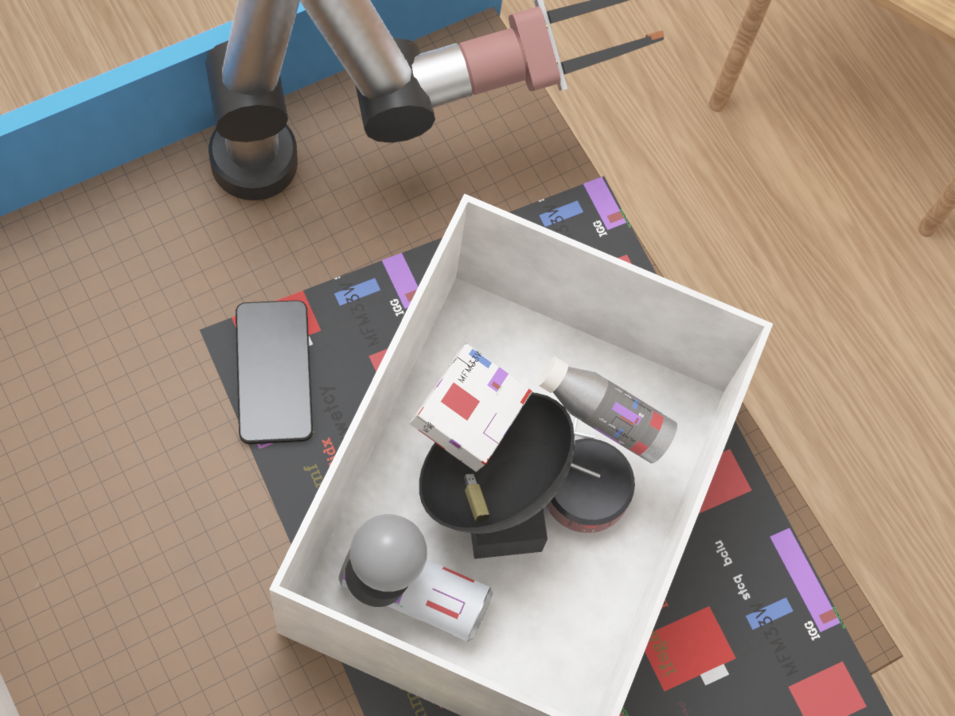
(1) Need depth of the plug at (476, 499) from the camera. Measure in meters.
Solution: 1.44 meters
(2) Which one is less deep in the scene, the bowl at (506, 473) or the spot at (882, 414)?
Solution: the bowl at (506, 473)
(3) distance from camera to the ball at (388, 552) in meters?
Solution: 1.36 meters
